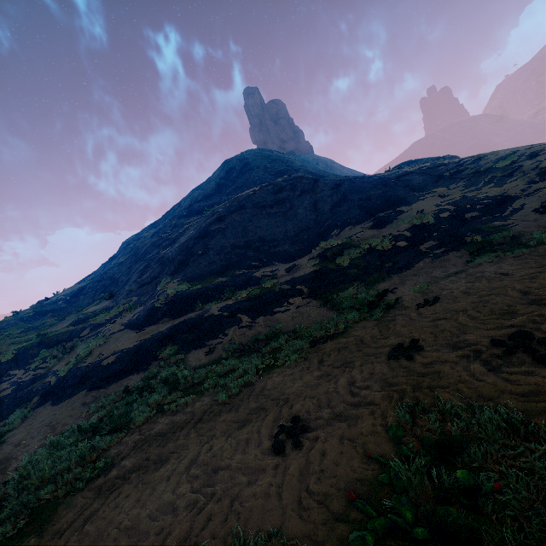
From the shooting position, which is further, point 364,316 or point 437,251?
point 437,251

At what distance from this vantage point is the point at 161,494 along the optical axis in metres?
3.63

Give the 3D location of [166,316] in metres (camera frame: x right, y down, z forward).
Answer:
(-5.71, 2.36, 14.68)

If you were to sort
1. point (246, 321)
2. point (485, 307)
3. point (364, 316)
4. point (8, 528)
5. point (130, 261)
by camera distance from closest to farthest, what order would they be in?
point (8, 528) < point (485, 307) < point (364, 316) < point (246, 321) < point (130, 261)

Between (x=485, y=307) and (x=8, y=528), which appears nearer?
(x=8, y=528)

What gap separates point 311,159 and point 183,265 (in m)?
60.6

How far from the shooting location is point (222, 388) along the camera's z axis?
21.6ft

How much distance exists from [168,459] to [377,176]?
22.9 meters

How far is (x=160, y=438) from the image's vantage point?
17.3 ft

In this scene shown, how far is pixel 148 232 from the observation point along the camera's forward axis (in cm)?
3919

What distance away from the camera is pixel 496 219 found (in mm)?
12172

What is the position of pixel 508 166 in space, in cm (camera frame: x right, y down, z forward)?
(1399, -632, 1625)

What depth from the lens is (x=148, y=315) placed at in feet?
50.3

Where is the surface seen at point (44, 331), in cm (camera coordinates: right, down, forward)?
(-1762, 451, 2108)

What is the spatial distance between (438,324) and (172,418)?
6085 mm

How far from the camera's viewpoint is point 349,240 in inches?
610

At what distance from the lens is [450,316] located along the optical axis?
18.9ft

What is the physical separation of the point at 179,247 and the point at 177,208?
22130 millimetres

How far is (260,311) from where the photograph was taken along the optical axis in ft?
38.9

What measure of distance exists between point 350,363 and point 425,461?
310 centimetres

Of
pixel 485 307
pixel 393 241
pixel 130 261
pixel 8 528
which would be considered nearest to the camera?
pixel 8 528

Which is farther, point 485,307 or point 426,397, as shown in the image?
point 485,307

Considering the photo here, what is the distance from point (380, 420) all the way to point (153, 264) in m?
22.7
